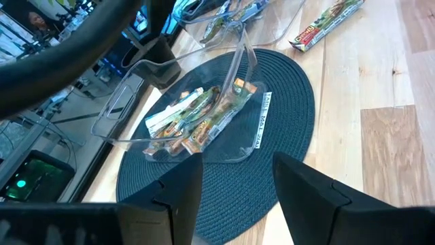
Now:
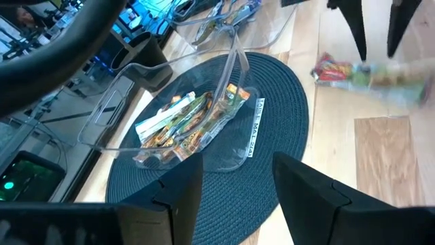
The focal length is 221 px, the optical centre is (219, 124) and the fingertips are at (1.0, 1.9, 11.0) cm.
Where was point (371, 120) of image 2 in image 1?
[377, 110]
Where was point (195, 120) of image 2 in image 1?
[203, 113]
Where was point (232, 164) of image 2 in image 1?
[239, 155]
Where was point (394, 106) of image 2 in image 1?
[400, 96]
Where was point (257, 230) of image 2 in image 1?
[264, 217]
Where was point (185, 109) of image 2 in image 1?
[194, 104]
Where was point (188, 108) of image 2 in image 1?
[196, 102]
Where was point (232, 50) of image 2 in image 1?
[240, 45]
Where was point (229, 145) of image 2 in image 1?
[237, 137]
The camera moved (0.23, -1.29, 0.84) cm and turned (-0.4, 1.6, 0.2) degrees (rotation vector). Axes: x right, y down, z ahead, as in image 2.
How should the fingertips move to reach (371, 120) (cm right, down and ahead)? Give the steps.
Same point in image 1: (377, 110)
Lens distortion: small
With the camera's turn undone = (377, 110) rotated by (0.4, -1.6, -0.2) degrees = (368, 108)
Disparity in y = 108 - 120 = -12 px
Pixels from centre = 108 - 124 = -16 px
Depth = (focal length * move down - pixels from centre * move ahead) / disparity = (221 * (-1.29) - (-16) * 0.84) / (-12) = (-285.09 - (-13.44)) / (-12) = -271.65 / (-12) = 22.6 cm
Right of the camera ~ 15.8 cm
Down from the camera ~ -0.5 cm
Offset = (right, down, depth) - fingertips = (15.8, -0.5, 22.6) - (1.0, 1.9, 11.0) = (14.8, -2.4, 11.6) cm
Between the fingers? no
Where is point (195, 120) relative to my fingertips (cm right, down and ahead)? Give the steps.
Same point in image 1: (203, 113)
Lens distortion: small
With the camera's turn undone = (203, 113) rotated by (0.4, -1.6, -0.2) degrees = (197, 111)
Disparity in y = 111 - 120 = -9 px, too small to triangulate
Estimated depth ~ 34.1 cm
Right of the camera = (x - centre x) * depth / focal length = (195 - 219) * 34.1 / 221 = -3.7 cm
Down from the camera = (y - centre y) * depth / focal length = (120 - 124) * 34.1 / 221 = -0.6 cm
Offset = (right, down, depth) - fingertips = (-3.7, -0.6, 34.1) - (1.0, 1.9, 11.0) = (-4.7, -2.5, 23.1) cm
Between the fingers? no
